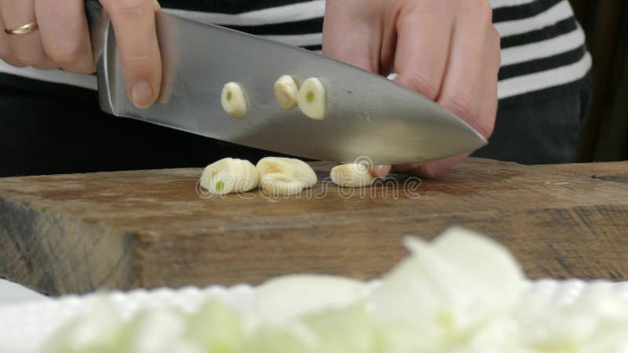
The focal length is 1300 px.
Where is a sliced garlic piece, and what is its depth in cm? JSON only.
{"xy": [288, 169], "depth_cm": 52.2}
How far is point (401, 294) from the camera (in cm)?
32.9
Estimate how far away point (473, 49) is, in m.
0.563
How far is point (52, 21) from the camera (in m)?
0.551
